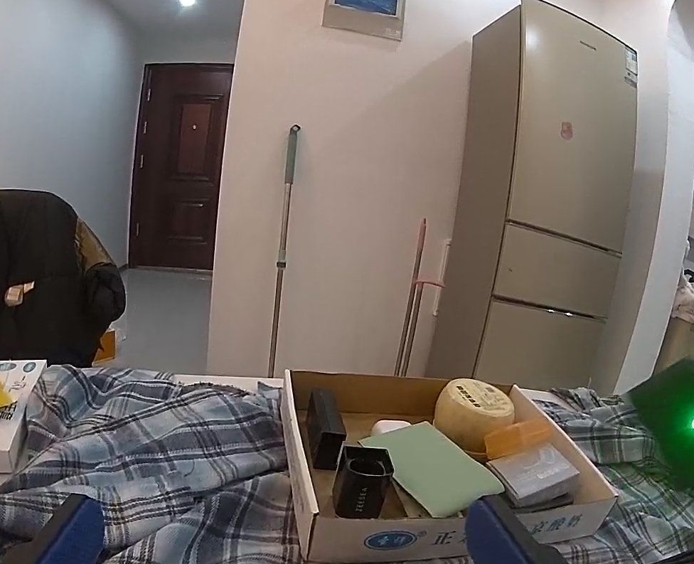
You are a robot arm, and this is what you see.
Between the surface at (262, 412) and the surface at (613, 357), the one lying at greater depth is the surface at (613, 357).
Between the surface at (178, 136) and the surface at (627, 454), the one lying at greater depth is the surface at (178, 136).
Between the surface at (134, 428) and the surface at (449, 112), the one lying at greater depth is the surface at (449, 112).
